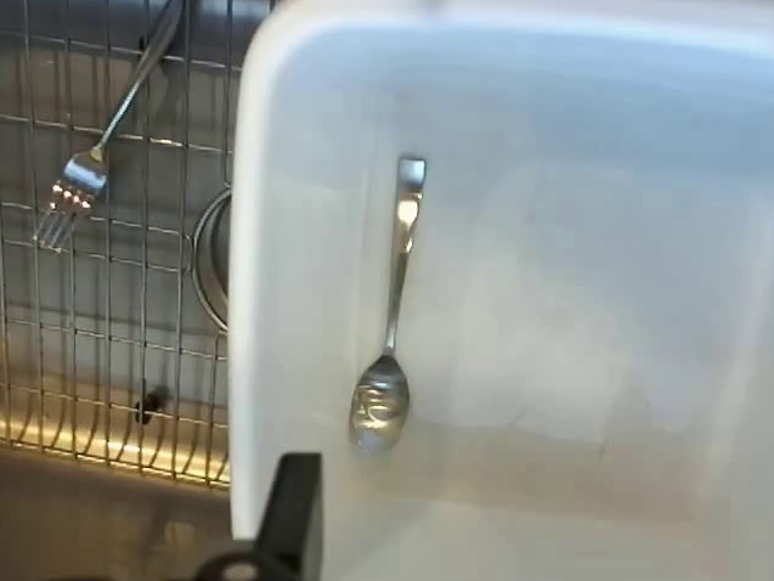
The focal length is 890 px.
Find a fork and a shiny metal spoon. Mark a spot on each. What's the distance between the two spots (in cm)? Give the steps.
Fork: pixel (80, 182), depth ~ 63.4 cm
Shiny metal spoon: pixel (383, 398), depth ~ 60.5 cm
Offset in the image plane ~ 26.4 cm
Depth offset = 63.4 - 60.5 = 2.9 cm
Straight-line distance = sqrt(offset in the image plane**2 + depth offset**2) = sqrt(26.4**2 + 2.9**2) = 26.6 cm
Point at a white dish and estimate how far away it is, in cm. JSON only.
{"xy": [696, 142], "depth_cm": 51.5}
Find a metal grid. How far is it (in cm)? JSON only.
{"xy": [47, 349], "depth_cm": 68.8}
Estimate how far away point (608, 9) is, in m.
0.34
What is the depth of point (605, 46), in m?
0.36
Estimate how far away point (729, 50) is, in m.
0.34
